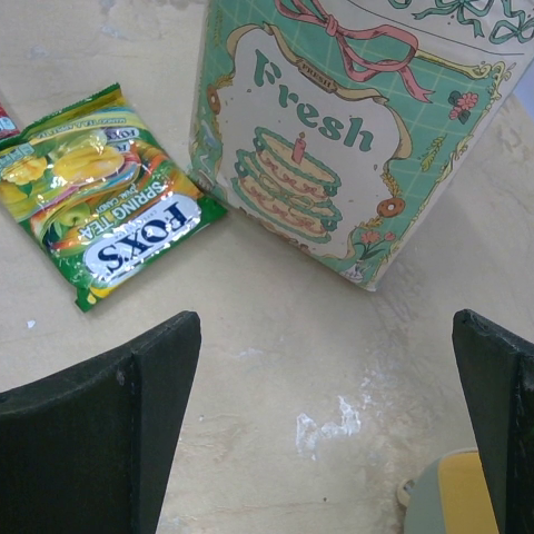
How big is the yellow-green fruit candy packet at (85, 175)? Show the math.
Actual span ≈ 15.1 cm
Opposite edges: (40, 120), (154, 260)
Span in the image = √((154 − 40)² + (260 − 120)²) = 181 px
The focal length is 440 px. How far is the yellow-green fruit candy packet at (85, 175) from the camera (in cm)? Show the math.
Depth = focal length × actual span ÷ span in the image = 440 × 15.1 ÷ 181 = 36.7 cm
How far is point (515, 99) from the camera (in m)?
0.584
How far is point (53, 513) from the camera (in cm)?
7.3
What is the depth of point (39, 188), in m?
0.330
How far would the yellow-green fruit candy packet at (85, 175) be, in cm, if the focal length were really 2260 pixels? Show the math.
Depth = focal length × actual span ÷ span in the image = 2260 × 15.1 ÷ 181 = 188.5 cm
